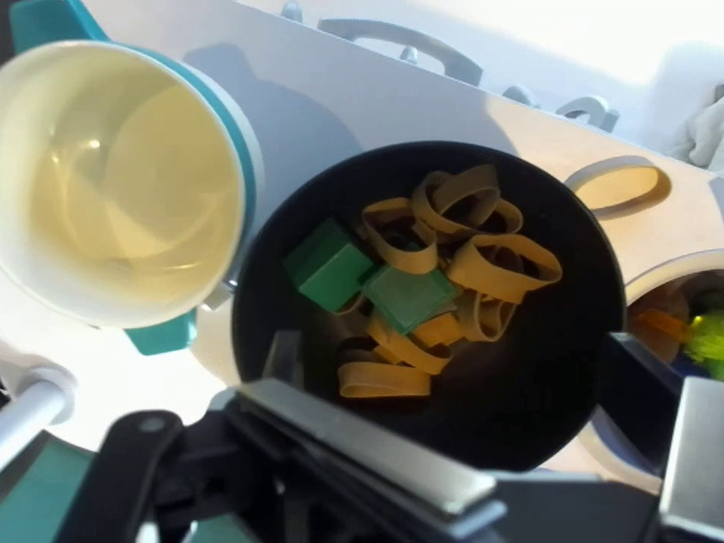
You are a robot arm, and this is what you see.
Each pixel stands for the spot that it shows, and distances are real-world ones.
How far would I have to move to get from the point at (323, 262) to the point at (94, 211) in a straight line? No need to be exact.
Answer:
Around 13 cm
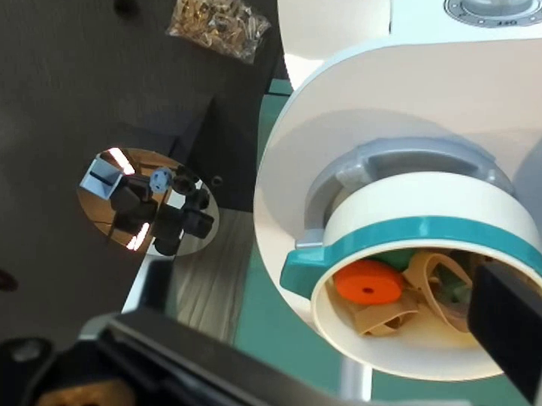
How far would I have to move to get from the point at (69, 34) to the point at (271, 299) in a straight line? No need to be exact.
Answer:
Around 101 cm
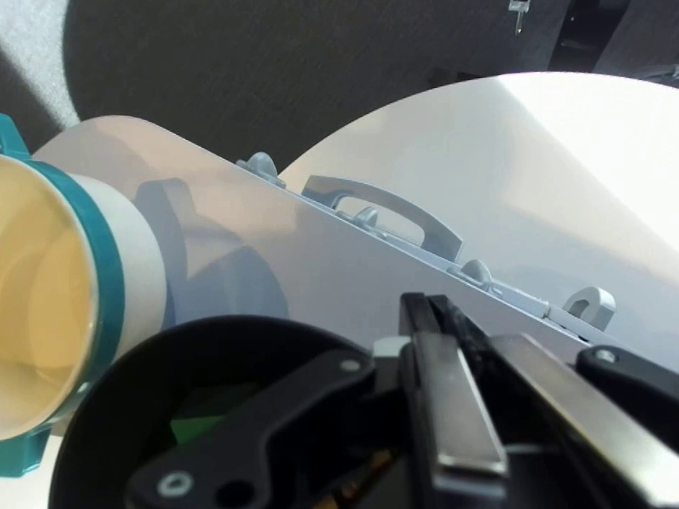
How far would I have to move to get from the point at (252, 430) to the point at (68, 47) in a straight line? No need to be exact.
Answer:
Around 203 cm
